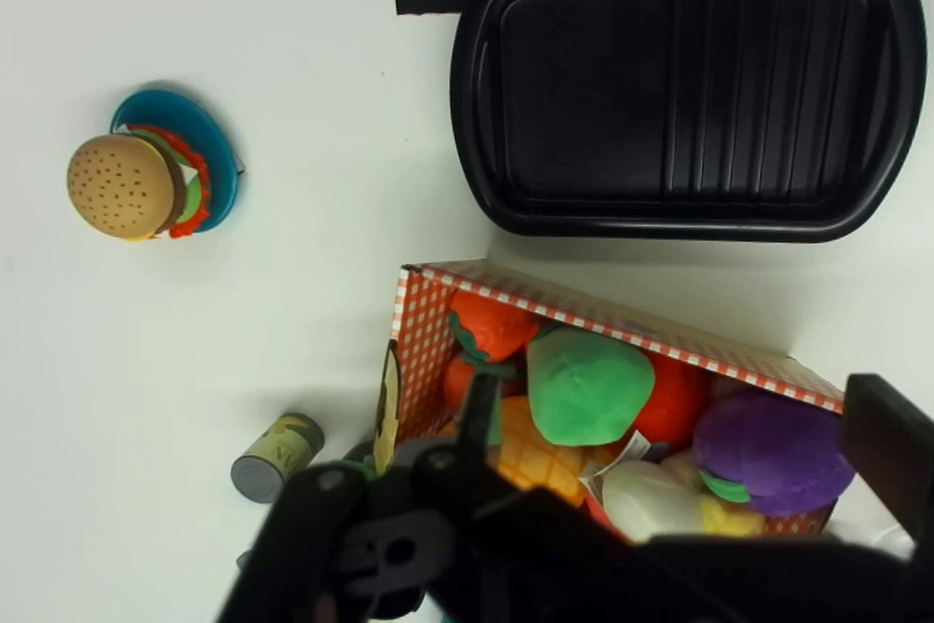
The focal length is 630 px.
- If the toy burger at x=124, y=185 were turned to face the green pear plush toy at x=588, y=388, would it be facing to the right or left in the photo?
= right
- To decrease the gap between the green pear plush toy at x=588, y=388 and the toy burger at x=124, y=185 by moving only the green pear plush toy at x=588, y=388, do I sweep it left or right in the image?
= left
